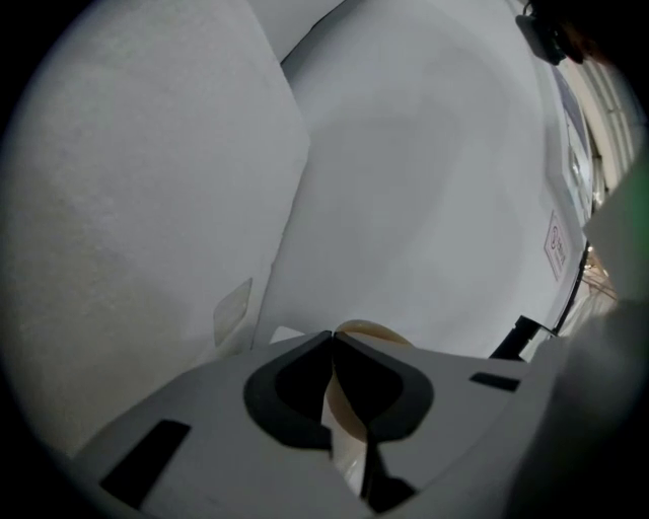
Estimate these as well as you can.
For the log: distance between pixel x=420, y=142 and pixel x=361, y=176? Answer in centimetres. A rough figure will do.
10cm

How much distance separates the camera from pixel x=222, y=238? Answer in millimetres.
88mm

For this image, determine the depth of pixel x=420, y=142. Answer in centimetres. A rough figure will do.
16cm

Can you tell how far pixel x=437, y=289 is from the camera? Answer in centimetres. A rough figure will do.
21cm

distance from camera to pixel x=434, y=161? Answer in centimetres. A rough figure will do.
17cm

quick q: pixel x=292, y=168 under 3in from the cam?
No

